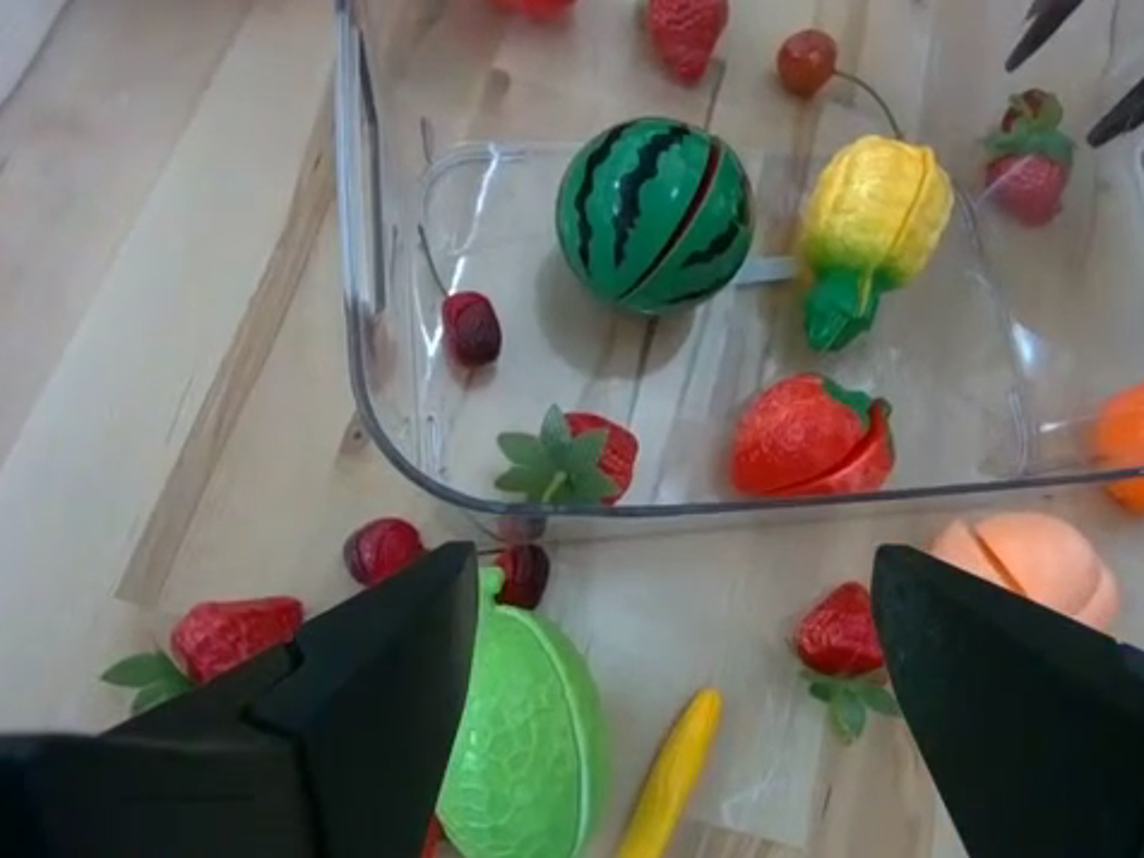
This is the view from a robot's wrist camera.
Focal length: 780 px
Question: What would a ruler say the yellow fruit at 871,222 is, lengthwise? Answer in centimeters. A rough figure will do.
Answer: 8 centimeters

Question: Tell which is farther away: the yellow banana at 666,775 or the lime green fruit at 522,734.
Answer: The yellow banana

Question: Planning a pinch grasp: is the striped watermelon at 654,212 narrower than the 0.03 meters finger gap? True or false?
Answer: False

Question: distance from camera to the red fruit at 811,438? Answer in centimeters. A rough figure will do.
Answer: 24 centimeters

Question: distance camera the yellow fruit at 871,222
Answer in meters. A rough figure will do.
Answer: 0.26 meters

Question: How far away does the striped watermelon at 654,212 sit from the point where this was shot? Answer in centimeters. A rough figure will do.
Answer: 23 centimeters

